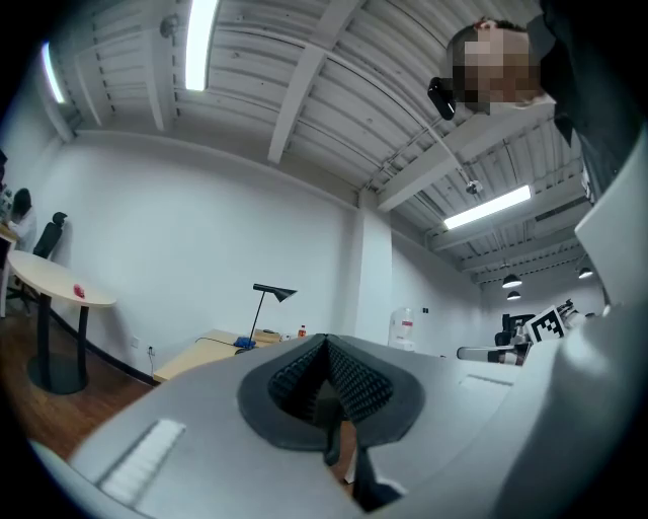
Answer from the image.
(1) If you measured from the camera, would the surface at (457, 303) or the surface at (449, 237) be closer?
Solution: the surface at (449, 237)
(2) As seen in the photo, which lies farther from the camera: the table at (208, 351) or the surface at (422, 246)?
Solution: the surface at (422, 246)
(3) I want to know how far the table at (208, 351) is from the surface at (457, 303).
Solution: approximately 517 centimetres
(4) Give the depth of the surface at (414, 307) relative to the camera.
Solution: approximately 241 centimetres
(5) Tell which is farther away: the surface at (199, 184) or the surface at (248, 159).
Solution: the surface at (248, 159)
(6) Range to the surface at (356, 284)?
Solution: approximately 175 centimetres
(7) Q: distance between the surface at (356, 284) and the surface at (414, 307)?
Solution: approximately 153 centimetres
